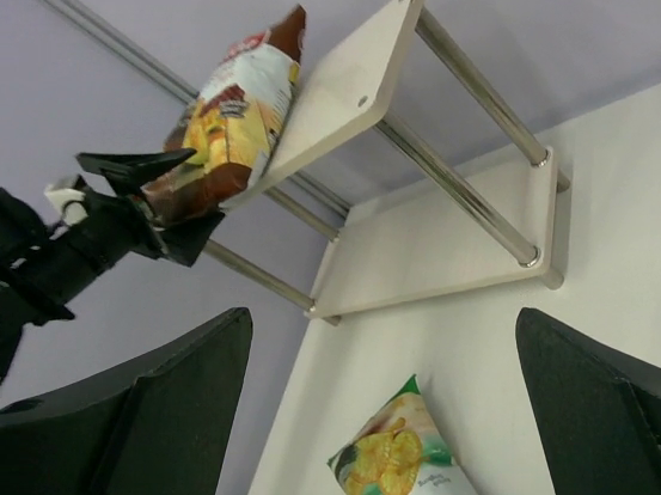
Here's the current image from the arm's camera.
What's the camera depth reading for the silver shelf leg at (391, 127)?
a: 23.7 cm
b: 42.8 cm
b

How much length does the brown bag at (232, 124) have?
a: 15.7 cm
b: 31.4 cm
b

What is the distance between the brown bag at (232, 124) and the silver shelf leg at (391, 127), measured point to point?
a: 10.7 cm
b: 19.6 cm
b

